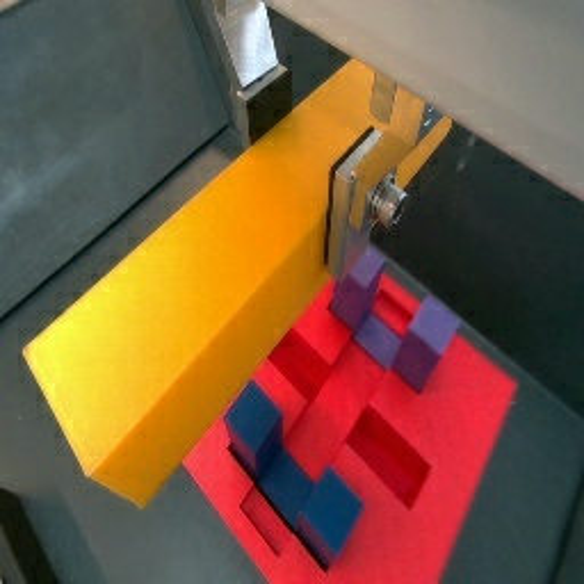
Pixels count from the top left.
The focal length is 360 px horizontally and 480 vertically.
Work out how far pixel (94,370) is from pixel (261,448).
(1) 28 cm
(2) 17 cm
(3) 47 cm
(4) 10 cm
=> 2
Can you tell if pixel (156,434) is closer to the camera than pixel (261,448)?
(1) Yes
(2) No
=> 1
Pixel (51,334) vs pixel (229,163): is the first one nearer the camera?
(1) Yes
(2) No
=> 1
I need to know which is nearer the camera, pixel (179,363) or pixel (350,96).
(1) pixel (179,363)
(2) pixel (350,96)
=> 1
